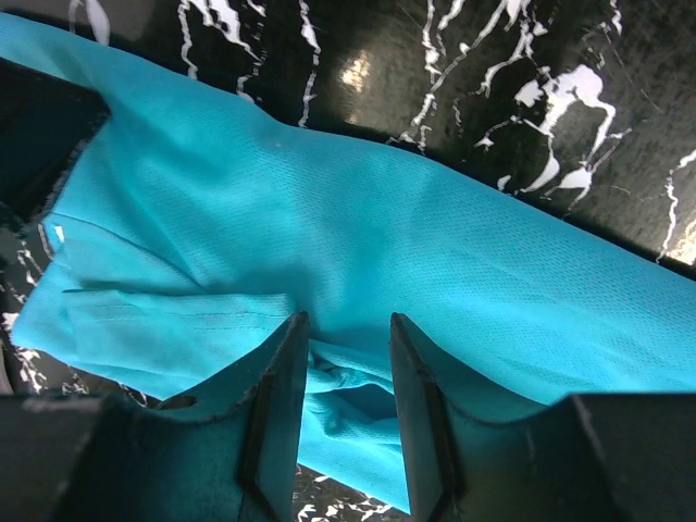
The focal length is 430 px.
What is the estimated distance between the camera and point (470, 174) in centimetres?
15.6

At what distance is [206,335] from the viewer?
0.193 metres

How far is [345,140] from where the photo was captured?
15.6cm

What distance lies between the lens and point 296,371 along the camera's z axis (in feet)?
0.386

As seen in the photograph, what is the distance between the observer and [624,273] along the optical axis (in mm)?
147

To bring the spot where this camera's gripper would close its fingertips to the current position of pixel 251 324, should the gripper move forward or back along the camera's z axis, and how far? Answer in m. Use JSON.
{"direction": "forward", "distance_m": 0.031}

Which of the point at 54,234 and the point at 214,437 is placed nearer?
the point at 214,437

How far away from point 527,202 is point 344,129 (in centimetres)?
7.3

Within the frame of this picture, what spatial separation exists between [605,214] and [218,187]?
0.470ft

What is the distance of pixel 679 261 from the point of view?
5.84 inches

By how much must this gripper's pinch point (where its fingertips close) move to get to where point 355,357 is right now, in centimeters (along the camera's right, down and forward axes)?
(0.3, 2.0, 3.5)

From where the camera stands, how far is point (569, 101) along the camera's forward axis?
135 mm

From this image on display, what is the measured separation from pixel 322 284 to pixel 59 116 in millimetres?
117

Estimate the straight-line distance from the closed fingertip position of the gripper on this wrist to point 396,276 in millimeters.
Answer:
38

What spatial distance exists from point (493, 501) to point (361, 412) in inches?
6.47

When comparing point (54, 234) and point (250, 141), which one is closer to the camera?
point (250, 141)

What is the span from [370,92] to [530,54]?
0.175ft

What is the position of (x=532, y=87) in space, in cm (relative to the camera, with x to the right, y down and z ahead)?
(5.8, -5.7, 13.6)

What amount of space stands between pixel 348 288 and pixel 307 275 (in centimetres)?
1.8

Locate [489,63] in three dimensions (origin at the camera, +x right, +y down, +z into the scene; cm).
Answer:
(4.4, -6.5, 13.6)

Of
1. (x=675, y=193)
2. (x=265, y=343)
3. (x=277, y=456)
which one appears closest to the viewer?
(x=277, y=456)

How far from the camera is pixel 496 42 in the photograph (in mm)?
133

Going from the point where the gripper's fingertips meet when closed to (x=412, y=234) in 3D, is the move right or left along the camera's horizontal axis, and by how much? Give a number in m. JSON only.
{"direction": "right", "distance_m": 0.025}

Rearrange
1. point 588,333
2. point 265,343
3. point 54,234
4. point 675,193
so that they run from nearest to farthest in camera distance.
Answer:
point 265,343, point 675,193, point 588,333, point 54,234

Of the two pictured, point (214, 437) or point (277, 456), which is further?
point (277, 456)

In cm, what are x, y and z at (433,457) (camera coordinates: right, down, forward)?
(1.4, 3.3, 7.3)

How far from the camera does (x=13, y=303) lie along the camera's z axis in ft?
0.966
